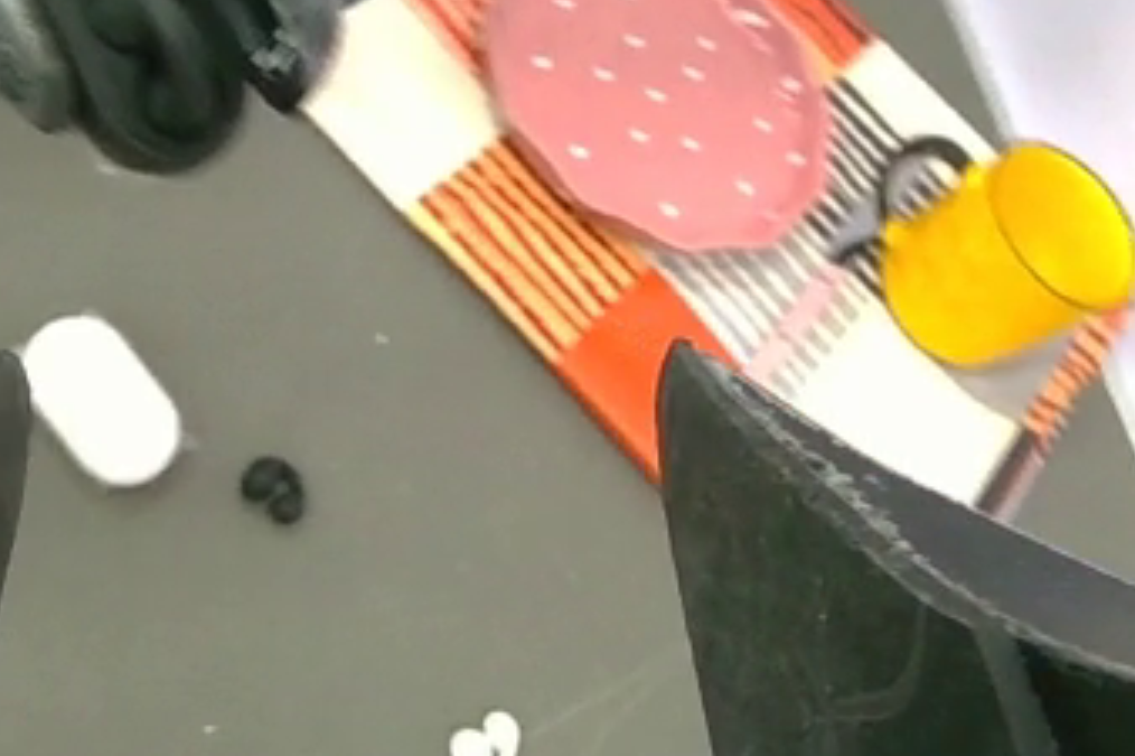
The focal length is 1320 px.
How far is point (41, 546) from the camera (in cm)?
46.3
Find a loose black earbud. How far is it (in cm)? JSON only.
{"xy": [270, 488], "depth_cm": 49.5}
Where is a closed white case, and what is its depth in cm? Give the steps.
Pixel: (105, 401)
Opposite edges: (45, 328), (156, 476)
Size in pixels = sqrt((156 - 45)**2 + (476 - 328)**2) = 185 px
True size ~ 6.7 cm
Distance = focal length * true size / size in pixels = 1320 * 6.7 / 185 = 47.8 cm
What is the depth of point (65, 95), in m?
0.197
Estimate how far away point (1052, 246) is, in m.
0.630
